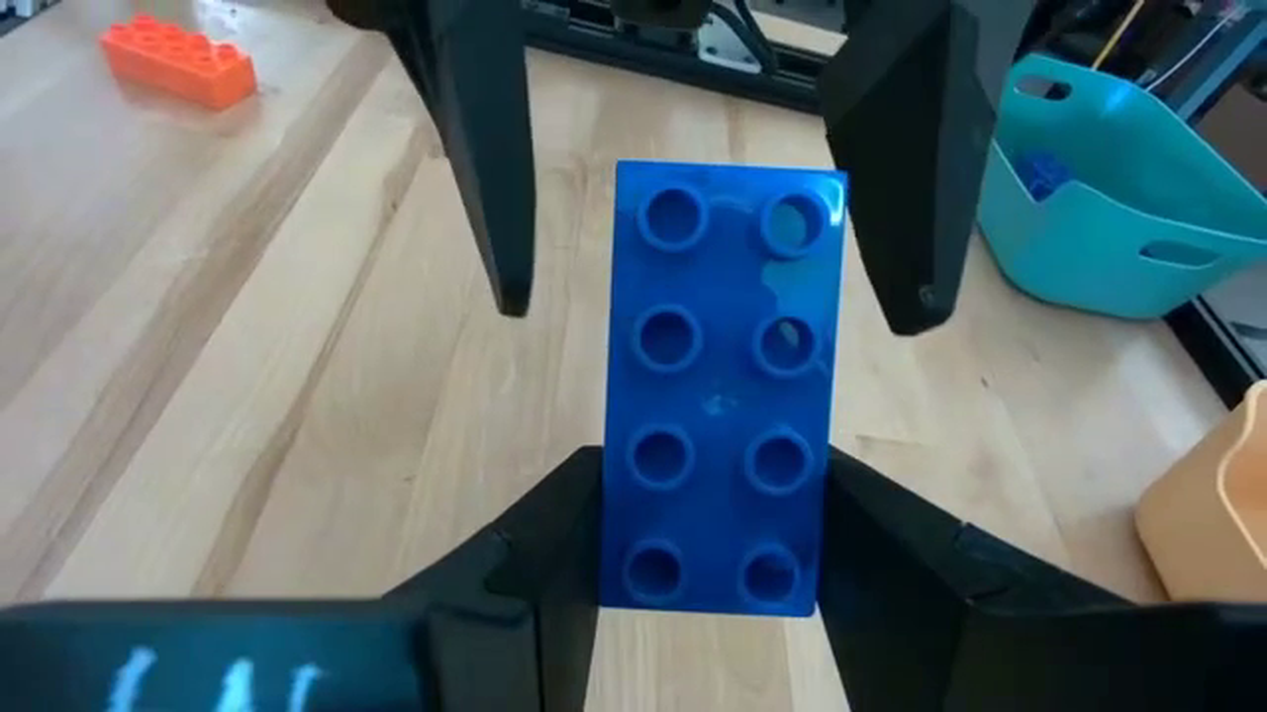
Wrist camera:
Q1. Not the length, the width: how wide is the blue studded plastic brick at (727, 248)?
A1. roughly 1.3 inches

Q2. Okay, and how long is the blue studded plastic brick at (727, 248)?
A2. roughly 2.5 inches

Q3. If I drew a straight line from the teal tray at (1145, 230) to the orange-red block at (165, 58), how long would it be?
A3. roughly 20.6 inches

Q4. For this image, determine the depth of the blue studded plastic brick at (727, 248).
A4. roughly 3.6 inches

